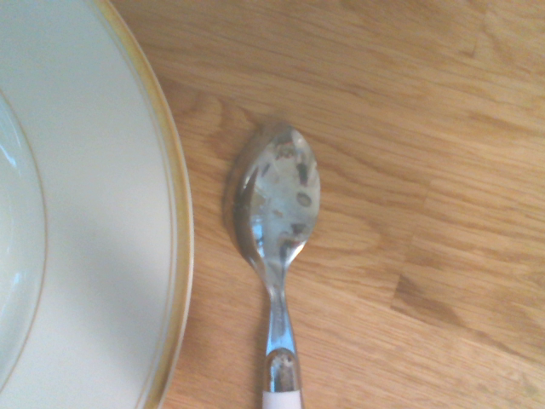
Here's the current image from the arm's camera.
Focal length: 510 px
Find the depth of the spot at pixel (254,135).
The depth of the spot at pixel (254,135) is 187mm.
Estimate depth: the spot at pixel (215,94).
Relative to the camera, the spot at pixel (215,94) sits at a depth of 189mm.
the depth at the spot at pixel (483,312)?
The depth of the spot at pixel (483,312) is 183mm.
